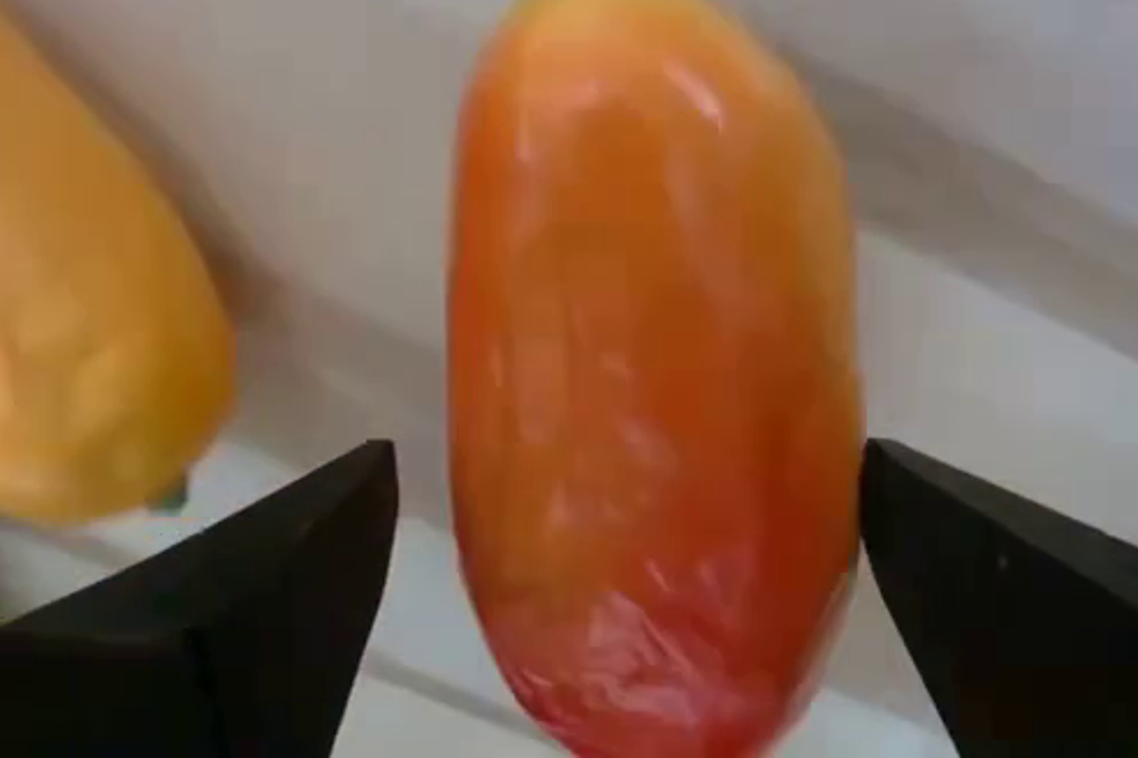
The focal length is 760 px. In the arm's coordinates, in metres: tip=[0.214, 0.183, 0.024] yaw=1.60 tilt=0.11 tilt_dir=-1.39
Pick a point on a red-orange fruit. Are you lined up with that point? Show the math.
Red-orange fruit: at (657, 341)
Going straight down, the gripper lands at: (633, 476)
Offset right in the image ≈ 0.002 m
Offset up in the image ≈ 0.025 m
Image right, in the arm's axes = (cos(yaw), sin(yaw)) = (cos(1.60), sin(1.60)) = (-0.029, 1.000)
Image up, in the arm's axes = (-sin(yaw), cos(yaw)) = (-1.000, -0.029)
Move = offset right × image right + offset up × image up = 0.002 × (-0.029, 1.000) + 0.025 × (-1.000, -0.029) = (-0.025, 0.001) m
New position = tip + move = (0.214, 0.183) + (-0.025, 0.001) = (0.189, 0.184) m
Distance to move = √((-0.025)² + 0.001²) = 0.025 m
Lined up (within 0.02 m)? 0.025 ≥ 0.02, so no
